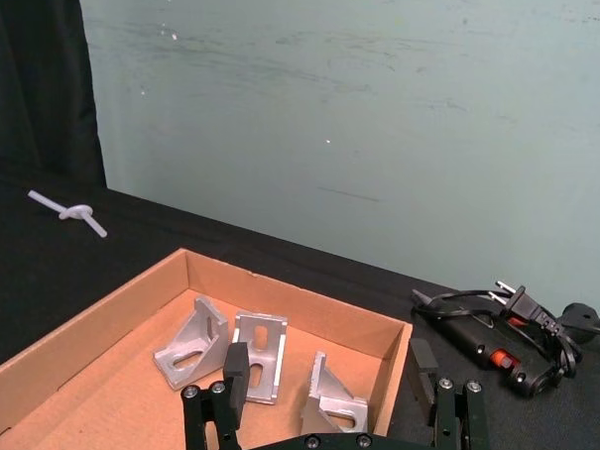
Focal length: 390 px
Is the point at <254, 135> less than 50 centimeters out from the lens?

no

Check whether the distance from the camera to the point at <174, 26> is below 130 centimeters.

yes

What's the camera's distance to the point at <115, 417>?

23.0 centimeters

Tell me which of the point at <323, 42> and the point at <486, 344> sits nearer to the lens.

the point at <486, 344>

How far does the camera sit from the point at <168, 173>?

86.3 centimeters

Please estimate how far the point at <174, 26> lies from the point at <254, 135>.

24.7 centimeters

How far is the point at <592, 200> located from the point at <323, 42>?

48.1 centimeters

